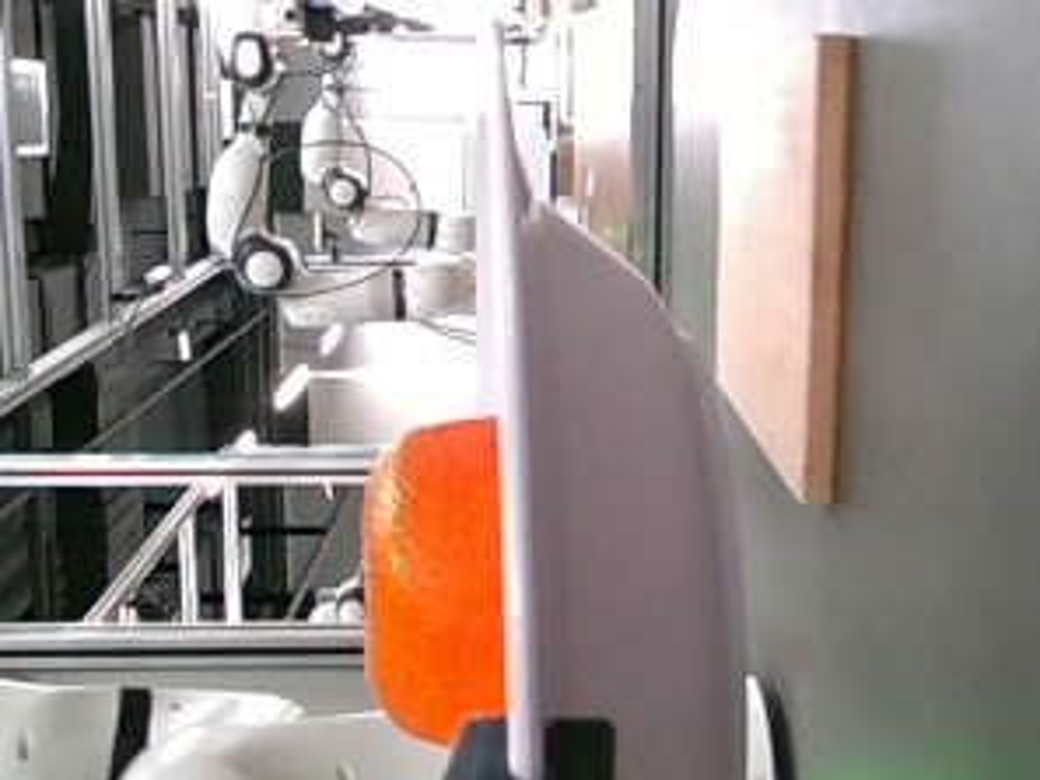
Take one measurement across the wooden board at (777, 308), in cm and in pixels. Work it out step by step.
True size ≈ 23.7 cm
Edges: (770, 461), (790, 42)
Size in the image = sqrt((790 - 770)^2 + (461 - 42)^2) = 419 px
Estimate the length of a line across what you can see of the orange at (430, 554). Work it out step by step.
True size ≈ 5.4 cm
Edges: (428, 429), (435, 741)
Size in the image = sqrt((435 - 428)^2 + (741 - 429)^2) = 312 px
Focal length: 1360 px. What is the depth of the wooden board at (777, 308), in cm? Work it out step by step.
Distance from the camera = focal length * true size / size in the image = 1360 * 23.7 / 419 = 76.9 cm
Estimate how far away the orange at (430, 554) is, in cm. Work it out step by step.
Distance from the camera = focal length * true size / size in the image = 1360 * 5.4 / 312 = 23.5 cm
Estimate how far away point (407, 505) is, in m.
0.23
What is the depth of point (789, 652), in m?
0.81
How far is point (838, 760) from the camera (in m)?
0.68
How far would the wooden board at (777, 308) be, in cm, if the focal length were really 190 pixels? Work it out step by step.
Distance from the camera = focal length * true size / size in the image = 190 * 23.7 / 419 = 10.7 cm
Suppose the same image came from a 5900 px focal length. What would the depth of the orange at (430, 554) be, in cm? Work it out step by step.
Distance from the camera = focal length * true size / size in the image = 5900 * 5.4 / 312 = 102.1 cm
